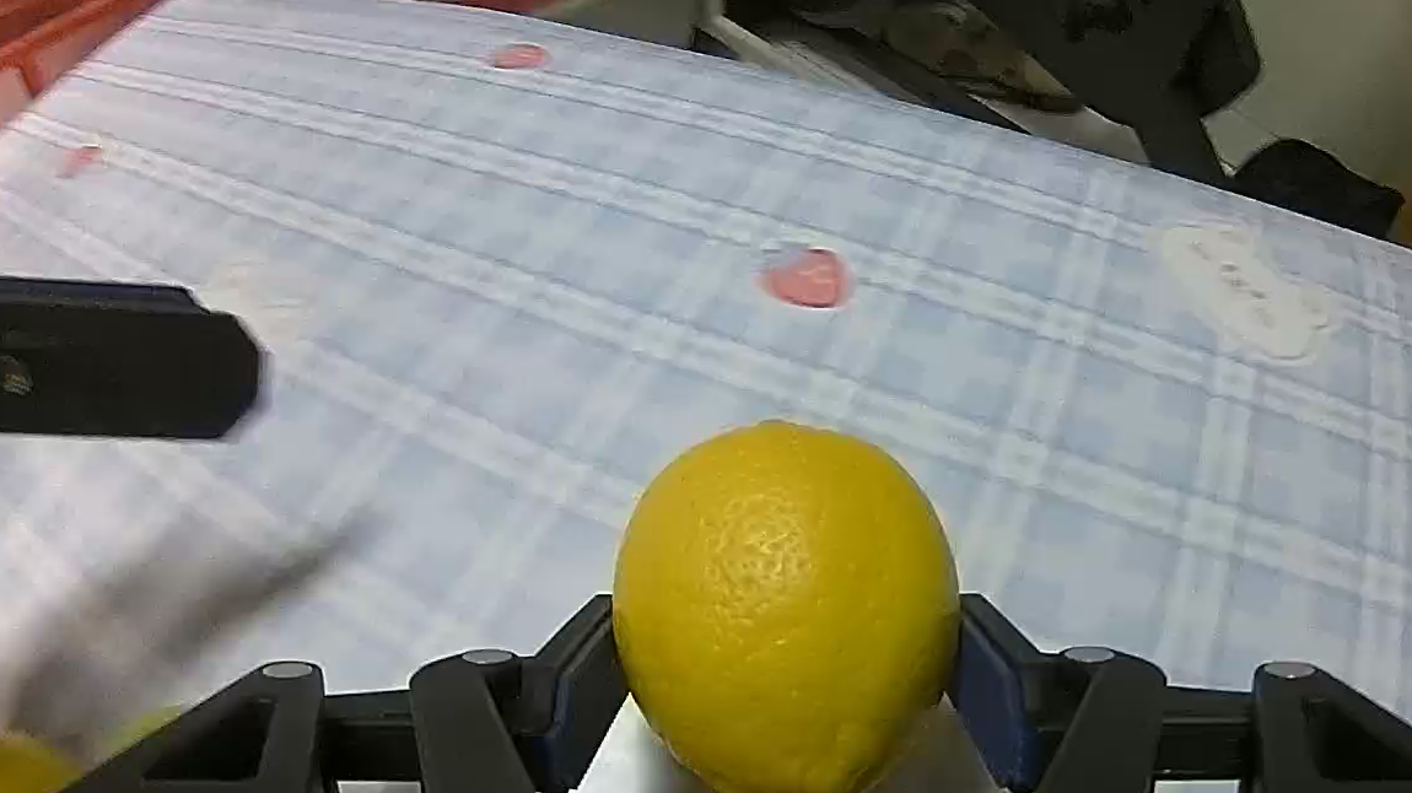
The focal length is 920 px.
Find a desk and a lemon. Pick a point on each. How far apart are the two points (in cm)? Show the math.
Desk: pixel (1159, 440), depth ≈ 22.3 cm
Lemon: pixel (787, 618), depth ≈ 11.2 cm
Difference across the image ≈ 9.8 cm
Depth difference = 22.3 − 11.2 = 11.1 cm
Distance = √(difference across the image² + depth difference²) = √(9.8² + 11.1²) = 14.8 cm
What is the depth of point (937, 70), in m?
1.145
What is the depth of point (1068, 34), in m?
0.849
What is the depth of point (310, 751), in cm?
7.0
